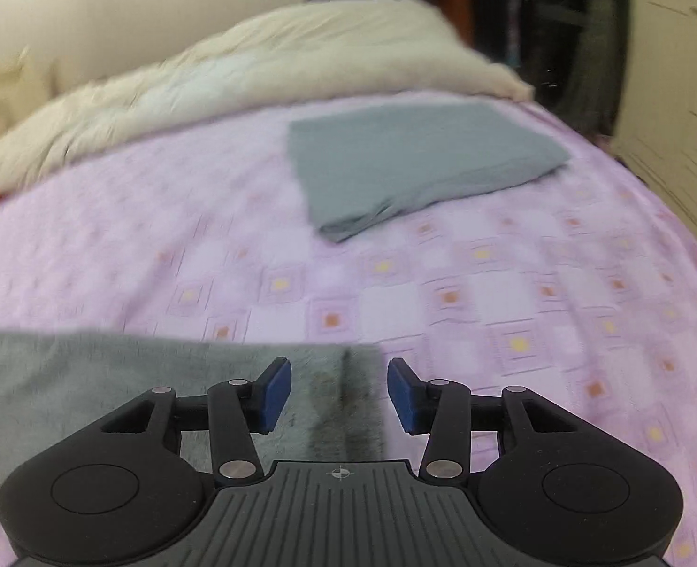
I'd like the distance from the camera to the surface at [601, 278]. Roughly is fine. About 9 inches.
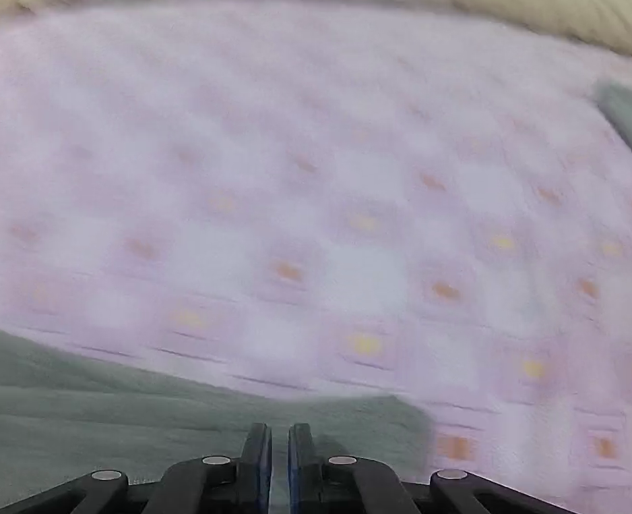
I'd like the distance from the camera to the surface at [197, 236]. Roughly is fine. About 10 inches.
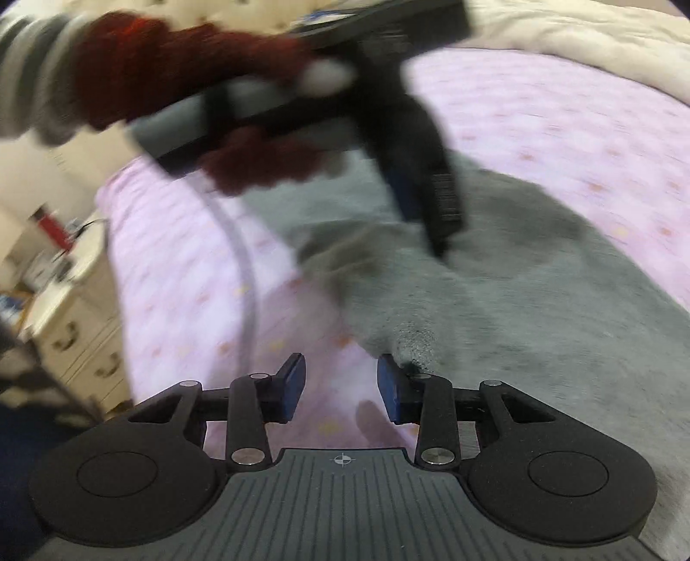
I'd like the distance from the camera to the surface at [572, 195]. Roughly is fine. About 9 inches.
